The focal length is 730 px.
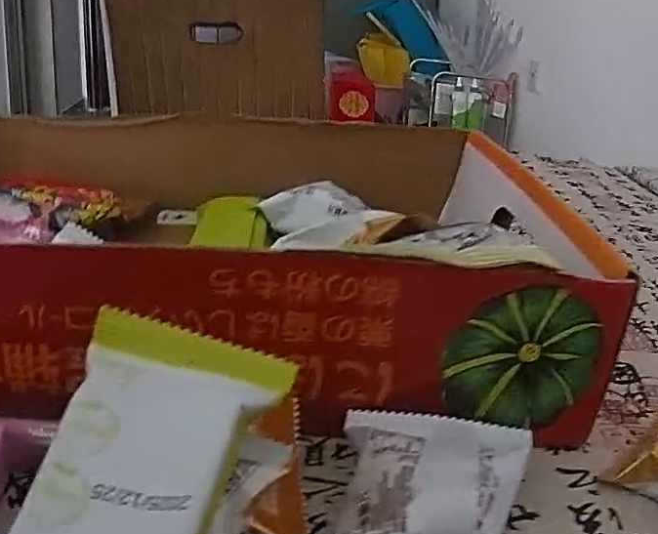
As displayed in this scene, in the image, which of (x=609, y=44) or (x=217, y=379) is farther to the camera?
(x=609, y=44)

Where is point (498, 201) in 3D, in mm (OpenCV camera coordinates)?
(89, -35, 372)

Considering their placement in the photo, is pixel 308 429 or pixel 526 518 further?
pixel 308 429

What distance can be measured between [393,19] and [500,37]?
0.588 m

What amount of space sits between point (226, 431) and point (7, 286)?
0.102 m

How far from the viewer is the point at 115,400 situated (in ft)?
0.505

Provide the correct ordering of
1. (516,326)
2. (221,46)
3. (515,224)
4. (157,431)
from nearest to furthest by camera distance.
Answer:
1. (157,431)
2. (516,326)
3. (515,224)
4. (221,46)

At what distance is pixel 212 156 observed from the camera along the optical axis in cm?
42.6

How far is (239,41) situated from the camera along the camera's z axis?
1.216m

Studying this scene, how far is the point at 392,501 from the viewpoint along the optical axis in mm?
185

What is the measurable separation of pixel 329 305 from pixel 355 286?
0.033ft

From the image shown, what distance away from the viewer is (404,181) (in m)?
0.441

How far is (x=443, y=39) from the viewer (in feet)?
8.276

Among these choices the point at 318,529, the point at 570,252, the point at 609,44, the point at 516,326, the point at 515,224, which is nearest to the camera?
the point at 318,529

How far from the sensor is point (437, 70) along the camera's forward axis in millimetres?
2548

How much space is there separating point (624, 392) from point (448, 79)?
1877 mm

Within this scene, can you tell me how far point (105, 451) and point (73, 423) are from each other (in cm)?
1.0

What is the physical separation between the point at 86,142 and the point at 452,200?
8.76 inches

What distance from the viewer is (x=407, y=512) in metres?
0.179

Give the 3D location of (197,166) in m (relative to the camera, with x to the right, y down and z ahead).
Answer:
(-0.076, -0.061, 0.428)

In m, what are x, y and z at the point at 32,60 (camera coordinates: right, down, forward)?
(-1.539, -1.178, 3.626)

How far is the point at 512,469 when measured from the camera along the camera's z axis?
0.694 ft

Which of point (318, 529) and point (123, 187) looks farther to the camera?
point (123, 187)
